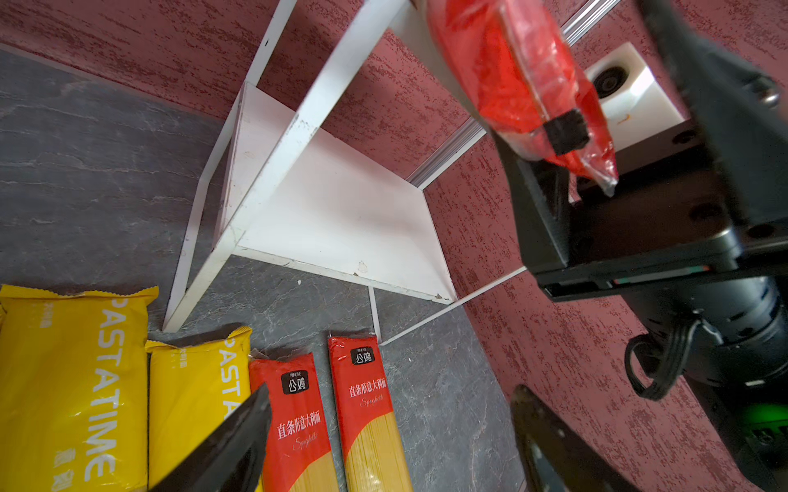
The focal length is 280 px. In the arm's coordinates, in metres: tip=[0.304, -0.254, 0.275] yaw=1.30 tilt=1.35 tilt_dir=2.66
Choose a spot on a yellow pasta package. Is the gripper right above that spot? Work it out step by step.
Yellow pasta package: pixel (198, 374)
Going straight down, the gripper lands at: (181, 487)
Offset right in the image ≈ -0.027 m (measured parallel to the ground, though from here the point appears right of the landing spot)
Offset up in the image ≈ 0.072 m
Image right, in the arm's axes = (cos(yaw), sin(yaw)) = (cos(1.30), sin(1.30)) = (0.267, 0.964)
Image up, in the arm's axes = (-sin(yaw), cos(yaw)) = (-0.964, 0.267)
Move = offset right · image right + offset up · image up = -0.027 · (0.267, 0.964) + 0.072 · (-0.964, 0.267) = (-0.077, -0.007) m
Target = tip + move = (0.304, -0.254) + (-0.077, -0.007) = (0.227, -0.261) m
Length of the move = √((-0.077)² + (-0.007)²) = 0.077 m
Lined up (within 0.02 m)? 0.077 ≥ 0.02, so no
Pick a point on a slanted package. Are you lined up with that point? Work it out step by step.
Slanted package: pixel (299, 462)
Going straight down, the gripper lands at: (181, 487)
Offset right in the image ≈ 0.085 m
Offset up in the image ≈ 0.020 m
Image right, in the arm's axes = (cos(yaw), sin(yaw)) = (cos(1.30), sin(1.30)) = (0.267, 0.964)
Image up, in the arm's axes = (-sin(yaw), cos(yaw)) = (-0.964, 0.267)
Move = offset right · image right + offset up · image up = 0.085 · (0.267, 0.964) + 0.020 · (-0.964, 0.267) = (0.003, 0.087) m
Target = tip + move = (0.304, -0.254) + (0.003, 0.087) = (0.307, -0.167) m
Length of the move = √(0.003² + 0.087²) = 0.087 m
Lined up (within 0.02 m)? 0.087 ≥ 0.02, so no
